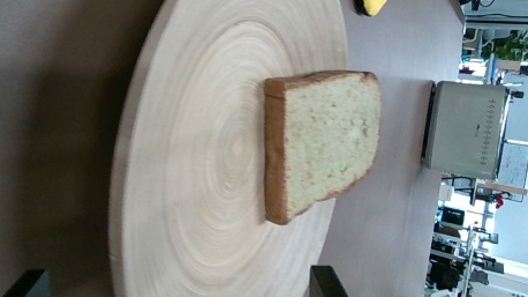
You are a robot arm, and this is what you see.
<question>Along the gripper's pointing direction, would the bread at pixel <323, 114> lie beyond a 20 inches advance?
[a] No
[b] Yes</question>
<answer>a</answer>
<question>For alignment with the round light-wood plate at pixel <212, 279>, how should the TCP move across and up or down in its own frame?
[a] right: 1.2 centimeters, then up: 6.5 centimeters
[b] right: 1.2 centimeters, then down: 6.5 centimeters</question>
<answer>b</answer>
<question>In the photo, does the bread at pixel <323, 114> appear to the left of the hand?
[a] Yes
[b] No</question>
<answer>b</answer>
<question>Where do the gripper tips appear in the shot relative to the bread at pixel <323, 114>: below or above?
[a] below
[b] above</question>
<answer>a</answer>
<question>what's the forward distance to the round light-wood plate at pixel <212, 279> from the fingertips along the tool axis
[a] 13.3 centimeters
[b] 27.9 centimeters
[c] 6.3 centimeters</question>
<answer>a</answer>
